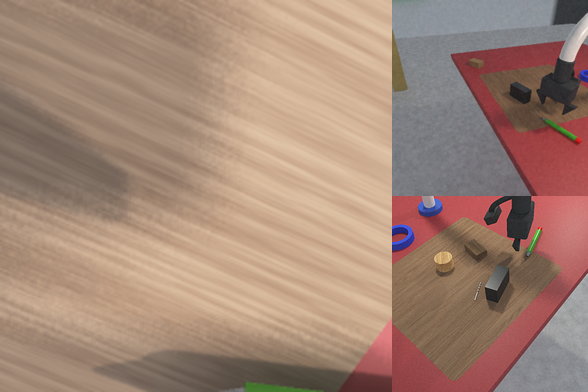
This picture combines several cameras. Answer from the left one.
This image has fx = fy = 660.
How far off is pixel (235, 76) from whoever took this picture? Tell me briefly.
Approximately 11.4 centimetres.
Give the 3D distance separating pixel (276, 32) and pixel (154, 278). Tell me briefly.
5.4 centimetres
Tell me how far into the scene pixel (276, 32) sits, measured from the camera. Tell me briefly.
It's about 11.0 centimetres away.
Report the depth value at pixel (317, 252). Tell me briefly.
Looks like 12.7 centimetres.
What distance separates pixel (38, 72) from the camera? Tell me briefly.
Estimated at 11.7 centimetres.
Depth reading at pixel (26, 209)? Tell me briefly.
It's roughly 12.9 centimetres from the lens.
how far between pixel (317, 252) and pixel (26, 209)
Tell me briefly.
They're about 5.7 centimetres apart.
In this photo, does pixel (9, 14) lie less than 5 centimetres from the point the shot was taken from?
No
